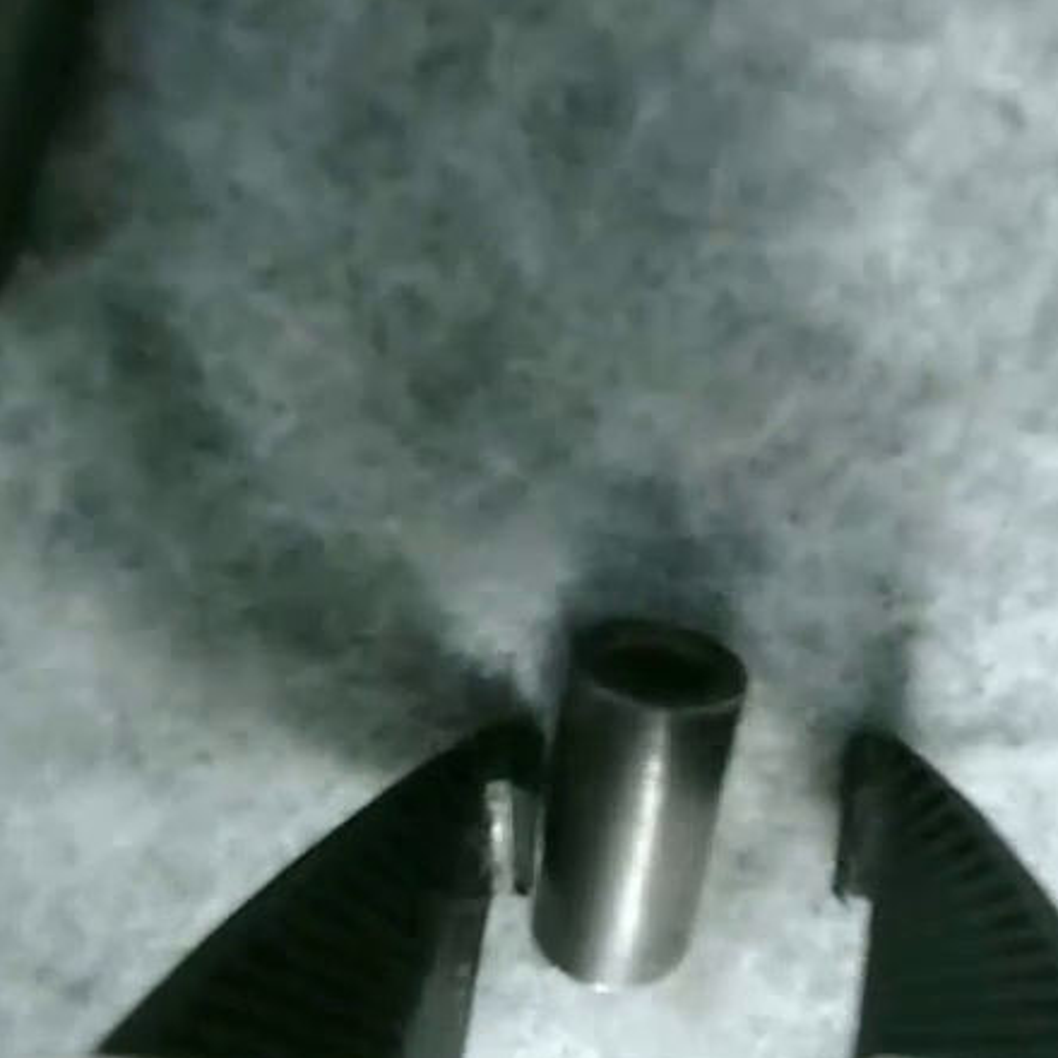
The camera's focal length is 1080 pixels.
Input: In the real world, how wide is the steel sleeve @ (643, 794)? [mm]
Output: 18
Input: Actual length of the steel sleeve @ (643, 794), please. [mm]
Output: 38
